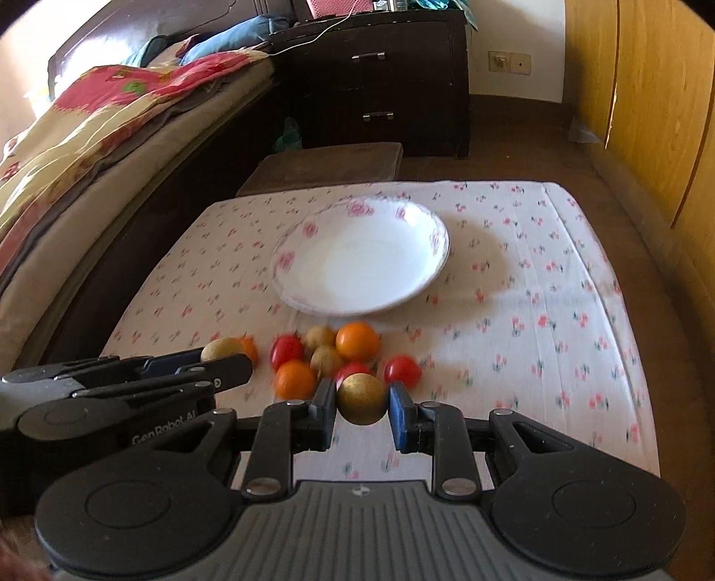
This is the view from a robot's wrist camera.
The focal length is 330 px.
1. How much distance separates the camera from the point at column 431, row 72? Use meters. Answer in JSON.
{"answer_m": 0.758}
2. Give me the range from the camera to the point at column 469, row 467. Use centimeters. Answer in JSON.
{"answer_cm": 6.3}
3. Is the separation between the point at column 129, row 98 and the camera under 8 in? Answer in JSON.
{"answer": false}
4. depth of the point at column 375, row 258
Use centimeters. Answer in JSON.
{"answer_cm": 35.7}
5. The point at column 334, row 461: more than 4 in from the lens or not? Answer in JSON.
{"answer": true}
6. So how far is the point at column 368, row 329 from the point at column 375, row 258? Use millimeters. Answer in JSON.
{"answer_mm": 112}
